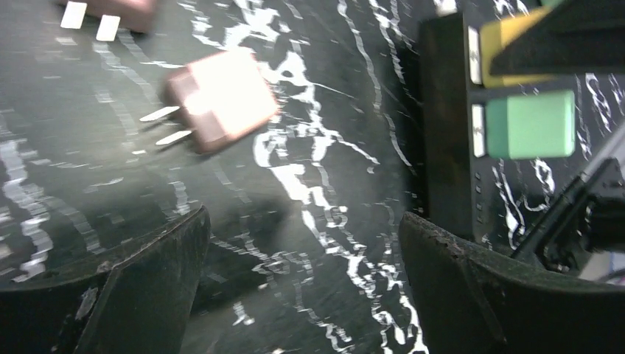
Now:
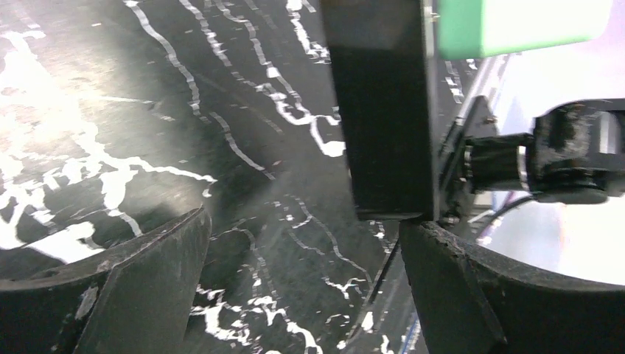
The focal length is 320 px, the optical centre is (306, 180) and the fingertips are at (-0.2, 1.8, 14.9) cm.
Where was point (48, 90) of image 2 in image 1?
[302, 76]
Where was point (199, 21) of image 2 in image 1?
[390, 48]
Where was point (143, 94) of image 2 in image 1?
[349, 91]
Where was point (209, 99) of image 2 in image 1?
[386, 104]
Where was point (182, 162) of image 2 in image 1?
[360, 143]
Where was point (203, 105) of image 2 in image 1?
[382, 108]
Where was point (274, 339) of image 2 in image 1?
[390, 303]
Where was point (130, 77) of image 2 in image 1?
[344, 78]
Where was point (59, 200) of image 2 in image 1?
[292, 145]
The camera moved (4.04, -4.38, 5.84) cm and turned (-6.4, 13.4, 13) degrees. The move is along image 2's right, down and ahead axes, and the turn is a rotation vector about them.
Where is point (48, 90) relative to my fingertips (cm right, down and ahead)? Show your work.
Same point in image 1: (302, 76)
Lens distortion: small
Without the rotation = (302, 76) rotated by (6.4, -13.4, -13) degrees = (194, 43)
Parallax in x = 194 - 48 = 146 px
Pixels from centre = 194 - 306 = -112 px
Depth = (focal length × move right - pixels from centre × move ahead) / parallax = (320 × 4.04 - (-112) × 5.84) / 146 = (1292.8 - (-654.08)) / 146 = 1946.88 / 146 = 13.3 cm
Right of the camera ≈ -10.9 cm
Down from the camera ≈ -3.8 cm
Offset = (right, down, depth) - fingertips = (-10.9, -3.8, 13.3) - (-0.2, 1.8, 14.9) = (-10.7, -5.6, -1.6) cm
Between the fingers? no
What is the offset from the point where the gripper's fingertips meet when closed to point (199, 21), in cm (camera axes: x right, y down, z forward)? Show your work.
Same point in image 1: (390, 48)
Lens distortion: small
Without the rotation = (390, 48) rotated by (6.4, -13.4, -13) degrees = (280, 0)
Parallax in x = 280 - 199 = 81 px
Pixels from centre = 280 - 306 = -26 px
Depth = (focal length × move right - pixels from centre × move ahead) / parallax = (320 × 4.04 - (-26) × 5.84) / 81 = (1292.8 - (-151.84)) / 81 = 1444.64 / 81 = 17.8 cm
Right of the camera = (x - centre x) × depth / focal length = (199 - 306) × 17.8 / 320 = -6.0 cm
Down from the camera = (y - centre y) × depth / focal length = (21 - 180) × 17.8 / 320 = -8.8 cm
Offset = (right, down, depth) - fingertips = (-6.0, -8.8, 17.8) - (-0.2, 1.8, 14.9) = (-5.8, -10.6, 2.9) cm
Between the fingers? no
